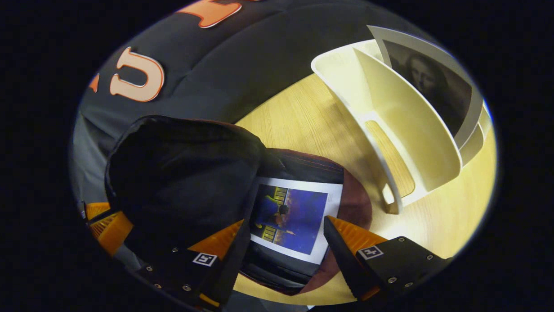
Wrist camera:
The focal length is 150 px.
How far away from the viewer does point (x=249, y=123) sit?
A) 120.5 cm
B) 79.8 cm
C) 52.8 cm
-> C) 52.8 cm
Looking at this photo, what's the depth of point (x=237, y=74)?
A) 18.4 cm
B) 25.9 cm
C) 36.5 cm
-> C) 36.5 cm
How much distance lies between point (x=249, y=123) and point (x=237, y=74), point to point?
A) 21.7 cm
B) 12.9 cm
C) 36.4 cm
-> A) 21.7 cm
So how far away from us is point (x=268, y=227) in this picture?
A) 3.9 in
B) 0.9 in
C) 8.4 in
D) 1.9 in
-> C) 8.4 in
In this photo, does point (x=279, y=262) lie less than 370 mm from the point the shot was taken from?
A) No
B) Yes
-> B) Yes
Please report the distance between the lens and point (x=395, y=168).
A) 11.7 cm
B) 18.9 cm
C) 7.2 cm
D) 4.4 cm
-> B) 18.9 cm
